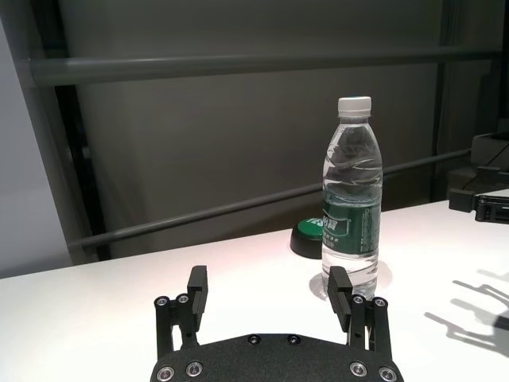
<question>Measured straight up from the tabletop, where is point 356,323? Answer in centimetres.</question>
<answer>Its height is 13.9 cm.</answer>
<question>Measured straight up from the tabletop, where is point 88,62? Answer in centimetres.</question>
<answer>It's 31.5 cm up.</answer>
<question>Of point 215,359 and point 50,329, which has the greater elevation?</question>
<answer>Point 215,359 is higher.</answer>
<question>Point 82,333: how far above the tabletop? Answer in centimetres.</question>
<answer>Its height is 0.0 cm.</answer>
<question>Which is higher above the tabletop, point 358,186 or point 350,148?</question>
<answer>It's point 350,148.</answer>
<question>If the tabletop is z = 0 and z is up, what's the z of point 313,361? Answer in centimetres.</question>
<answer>It's 15.3 cm up.</answer>
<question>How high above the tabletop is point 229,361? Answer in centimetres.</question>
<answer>It's 15.4 cm up.</answer>
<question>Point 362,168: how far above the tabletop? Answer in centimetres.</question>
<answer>Its height is 15.9 cm.</answer>
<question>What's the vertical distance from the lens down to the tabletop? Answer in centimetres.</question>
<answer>It's 23.5 cm up.</answer>
